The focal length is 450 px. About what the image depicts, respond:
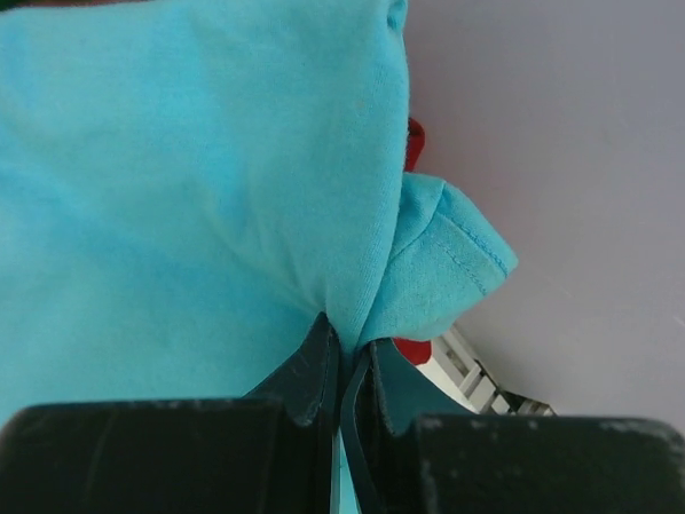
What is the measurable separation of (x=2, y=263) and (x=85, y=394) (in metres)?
0.061

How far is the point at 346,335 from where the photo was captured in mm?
117

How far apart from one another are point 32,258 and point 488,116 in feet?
0.717

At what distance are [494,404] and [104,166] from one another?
391mm

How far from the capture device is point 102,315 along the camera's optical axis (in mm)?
178

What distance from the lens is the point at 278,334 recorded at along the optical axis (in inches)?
6.25

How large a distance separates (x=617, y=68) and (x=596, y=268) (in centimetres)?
12.3

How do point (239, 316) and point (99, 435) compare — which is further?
point (239, 316)

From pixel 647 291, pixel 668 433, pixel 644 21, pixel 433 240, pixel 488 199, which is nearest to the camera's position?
pixel 668 433

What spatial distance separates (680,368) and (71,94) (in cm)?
34.8

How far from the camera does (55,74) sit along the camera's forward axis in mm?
171

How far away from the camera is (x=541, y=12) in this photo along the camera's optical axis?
179mm

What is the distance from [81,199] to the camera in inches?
7.05

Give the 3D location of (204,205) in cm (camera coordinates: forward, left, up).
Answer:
(16.9, 5.1, 1.9)

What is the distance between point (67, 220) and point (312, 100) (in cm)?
11.2

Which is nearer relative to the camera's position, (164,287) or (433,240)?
(433,240)

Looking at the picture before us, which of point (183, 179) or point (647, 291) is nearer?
point (183, 179)

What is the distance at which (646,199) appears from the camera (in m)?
0.203

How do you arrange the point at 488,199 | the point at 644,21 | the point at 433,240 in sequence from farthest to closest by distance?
the point at 488,199
the point at 644,21
the point at 433,240

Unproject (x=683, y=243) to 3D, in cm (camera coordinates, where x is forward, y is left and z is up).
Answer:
(20.6, -16.1, 0.7)

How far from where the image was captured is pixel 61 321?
0.179 meters

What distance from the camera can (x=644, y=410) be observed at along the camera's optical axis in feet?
1.069

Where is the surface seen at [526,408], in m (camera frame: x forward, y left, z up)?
(0.033, -0.014, -0.011)
